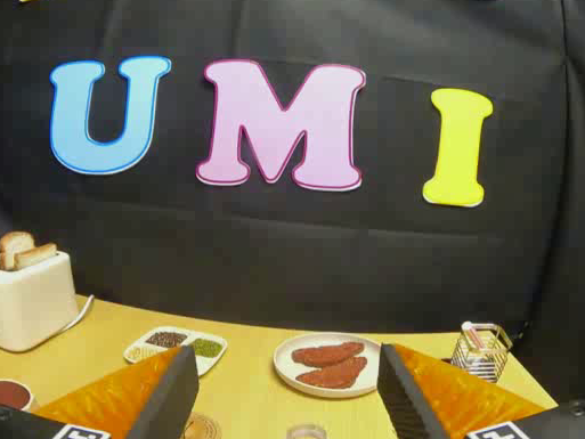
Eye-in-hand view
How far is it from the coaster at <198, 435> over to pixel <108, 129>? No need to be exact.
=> About 72 cm.
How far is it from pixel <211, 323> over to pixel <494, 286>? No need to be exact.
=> About 64 cm.
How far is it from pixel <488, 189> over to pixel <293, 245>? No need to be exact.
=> About 45 cm.
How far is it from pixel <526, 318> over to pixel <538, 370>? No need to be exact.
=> About 17 cm.
